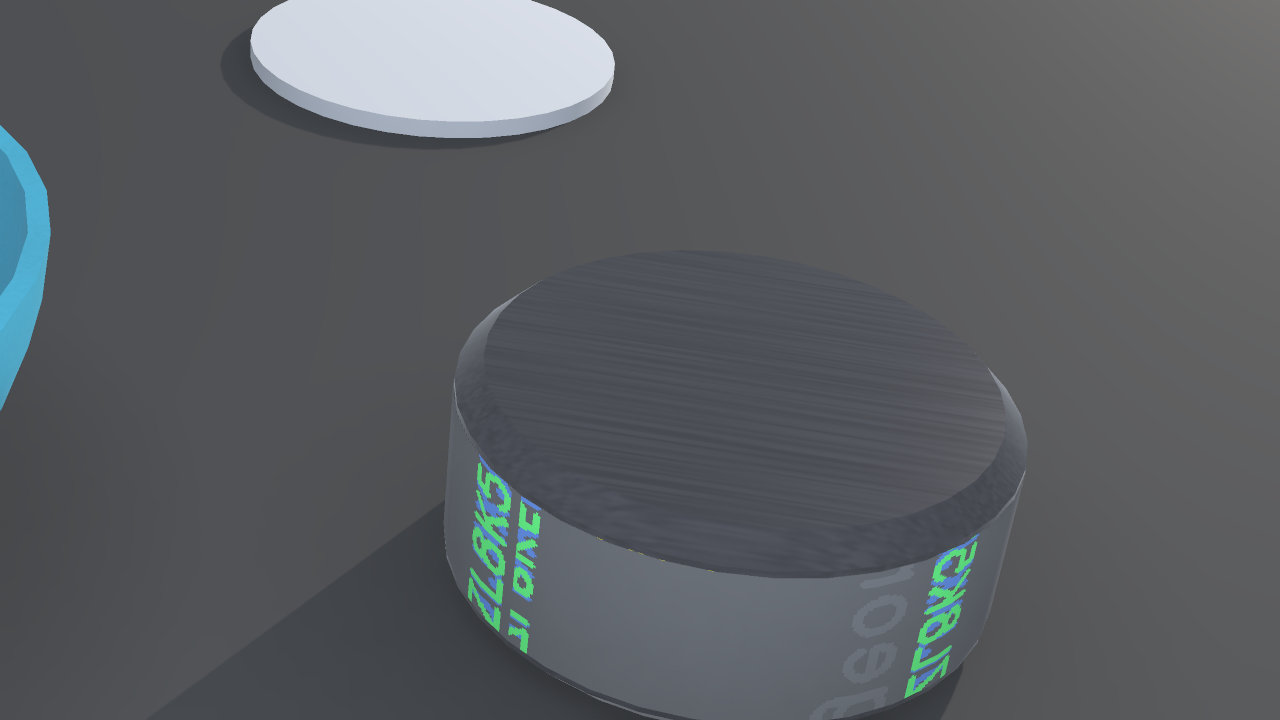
- Check: the coaster seen at column 433, row 64 nearer than 24 cm to camera?
- No
- So how far is the coaster seen at column 433, row 64 from the can seen at column 729, row 487? A rough figure will do.
- Approximately 22 cm
- From the spot at pixel column 1172, row 514, how far is the spot at pixel column 611, row 477? A rough figure will do.
- Approximately 12 cm
- what is distance of the spot at pixel column 857, row 649 to the camera
A rough figure will do.
- Approximately 26 cm
- I want to know how far the can seen at column 729, row 487 is from the camera. A rough figure will do.
- Approximately 26 cm
- Estimate the camera's range to the spot at pixel column 595, row 61. A rough figure will do.
- Approximately 46 cm
- How far from the camera would you say the spot at pixel column 683, row 674 is? A rough figure will do.
- Approximately 26 cm
